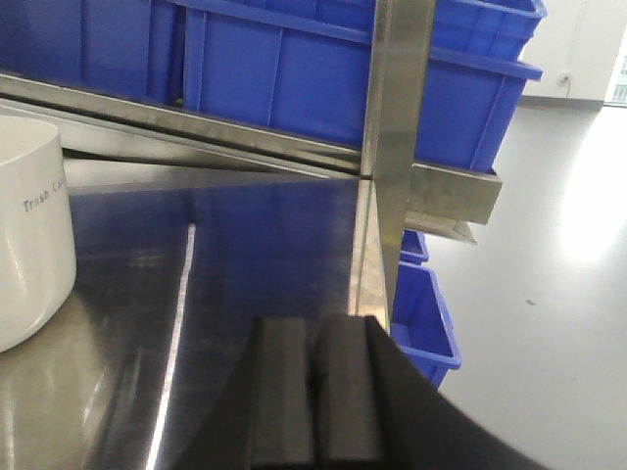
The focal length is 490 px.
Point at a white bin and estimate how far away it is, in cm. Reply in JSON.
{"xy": [29, 246], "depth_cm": 29.0}
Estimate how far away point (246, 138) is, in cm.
63.3
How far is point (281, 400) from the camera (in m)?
0.09
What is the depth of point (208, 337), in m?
0.32
